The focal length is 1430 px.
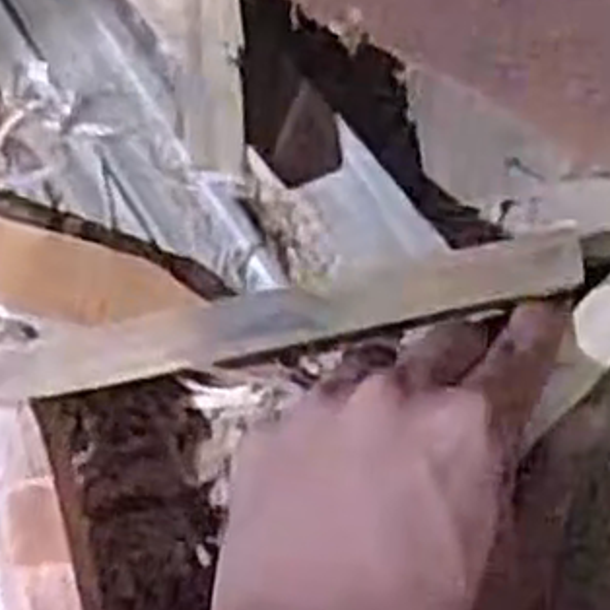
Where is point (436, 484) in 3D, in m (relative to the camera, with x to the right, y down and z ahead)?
(0.035, 0.047, 0.377)

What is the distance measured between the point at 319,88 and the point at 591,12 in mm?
90

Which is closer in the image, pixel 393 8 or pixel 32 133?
pixel 393 8

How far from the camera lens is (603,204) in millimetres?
463

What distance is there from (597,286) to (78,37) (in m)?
0.200

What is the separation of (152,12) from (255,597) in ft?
0.670

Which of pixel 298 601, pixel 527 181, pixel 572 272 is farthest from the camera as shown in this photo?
pixel 527 181

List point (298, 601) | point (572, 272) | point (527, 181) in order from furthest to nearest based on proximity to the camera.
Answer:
point (527, 181) > point (572, 272) > point (298, 601)

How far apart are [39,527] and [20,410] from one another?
35 mm

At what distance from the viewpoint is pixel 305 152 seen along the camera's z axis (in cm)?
46.9

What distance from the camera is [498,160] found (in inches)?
18.68

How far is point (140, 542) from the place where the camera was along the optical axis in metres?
0.469

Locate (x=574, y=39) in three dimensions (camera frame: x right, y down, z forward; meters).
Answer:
(0.084, -0.083, 0.445)

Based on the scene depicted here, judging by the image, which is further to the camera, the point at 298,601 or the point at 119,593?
the point at 119,593

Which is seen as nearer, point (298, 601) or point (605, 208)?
point (298, 601)

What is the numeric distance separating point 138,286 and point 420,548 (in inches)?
5.73

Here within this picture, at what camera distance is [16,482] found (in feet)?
1.431

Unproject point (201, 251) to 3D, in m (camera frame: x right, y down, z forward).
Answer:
(-0.035, -0.018, 0.495)

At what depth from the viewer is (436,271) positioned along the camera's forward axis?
43.1 centimetres

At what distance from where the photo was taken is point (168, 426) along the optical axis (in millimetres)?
480

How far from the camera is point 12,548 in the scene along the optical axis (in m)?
0.434

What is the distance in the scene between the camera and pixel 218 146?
441 millimetres

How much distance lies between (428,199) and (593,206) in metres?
0.055
